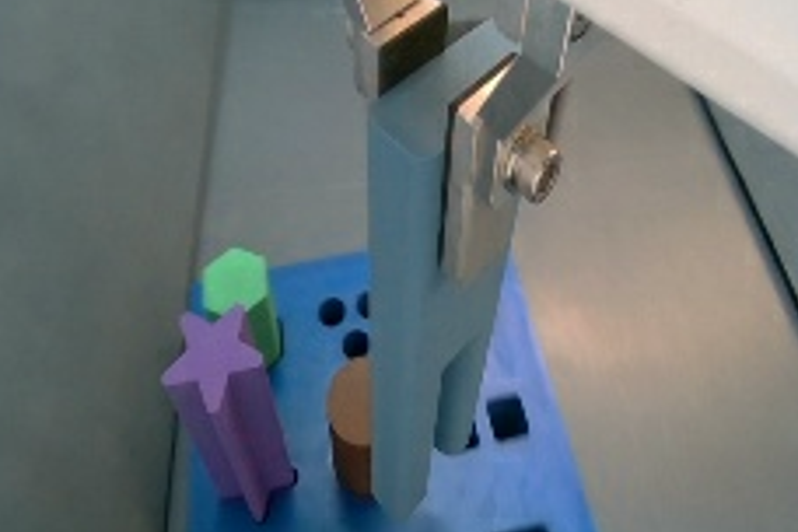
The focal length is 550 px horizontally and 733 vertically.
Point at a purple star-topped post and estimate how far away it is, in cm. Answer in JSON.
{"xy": [222, 393], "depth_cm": 23.4}
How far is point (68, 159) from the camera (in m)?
0.384
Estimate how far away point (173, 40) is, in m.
0.515
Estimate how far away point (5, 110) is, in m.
0.358
